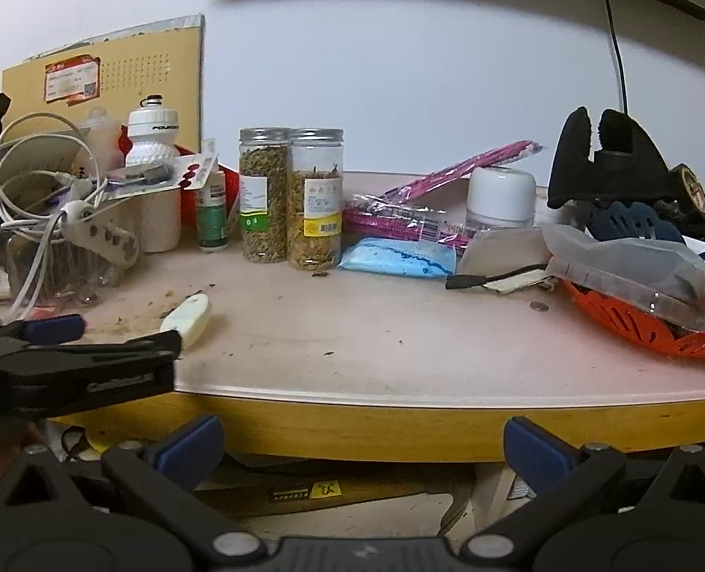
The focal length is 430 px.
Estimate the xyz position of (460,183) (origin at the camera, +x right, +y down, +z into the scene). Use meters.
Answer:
(0.132, -0.128, 0.516)

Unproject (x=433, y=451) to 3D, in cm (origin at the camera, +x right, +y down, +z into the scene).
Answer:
(5.3, 10.8, 26.7)

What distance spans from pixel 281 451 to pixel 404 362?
0.340ft

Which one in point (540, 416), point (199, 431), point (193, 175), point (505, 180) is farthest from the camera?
point (505, 180)

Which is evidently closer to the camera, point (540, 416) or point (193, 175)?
point (540, 416)

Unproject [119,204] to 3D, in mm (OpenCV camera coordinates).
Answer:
(-238, -86, 394)

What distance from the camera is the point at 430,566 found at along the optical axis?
1.92 inches

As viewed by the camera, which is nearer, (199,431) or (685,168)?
(199,431)

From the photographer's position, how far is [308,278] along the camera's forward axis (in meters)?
0.435

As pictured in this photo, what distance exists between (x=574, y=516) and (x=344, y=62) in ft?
1.997

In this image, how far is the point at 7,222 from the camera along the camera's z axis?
311 mm

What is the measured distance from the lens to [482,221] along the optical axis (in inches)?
19.36

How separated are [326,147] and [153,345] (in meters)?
0.283

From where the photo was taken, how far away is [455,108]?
56.7 centimetres

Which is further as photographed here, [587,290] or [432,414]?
[587,290]

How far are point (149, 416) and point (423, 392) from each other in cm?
18.6

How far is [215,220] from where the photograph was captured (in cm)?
50.1

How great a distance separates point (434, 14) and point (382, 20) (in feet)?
0.242

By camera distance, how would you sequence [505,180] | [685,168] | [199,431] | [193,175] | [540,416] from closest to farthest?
[199,431] → [540,416] → [685,168] → [193,175] → [505,180]

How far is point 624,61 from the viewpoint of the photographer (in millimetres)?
510

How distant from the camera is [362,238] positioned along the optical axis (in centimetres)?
50.8

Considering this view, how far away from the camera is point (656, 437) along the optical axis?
0.861 feet

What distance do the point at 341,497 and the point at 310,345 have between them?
6.03 inches
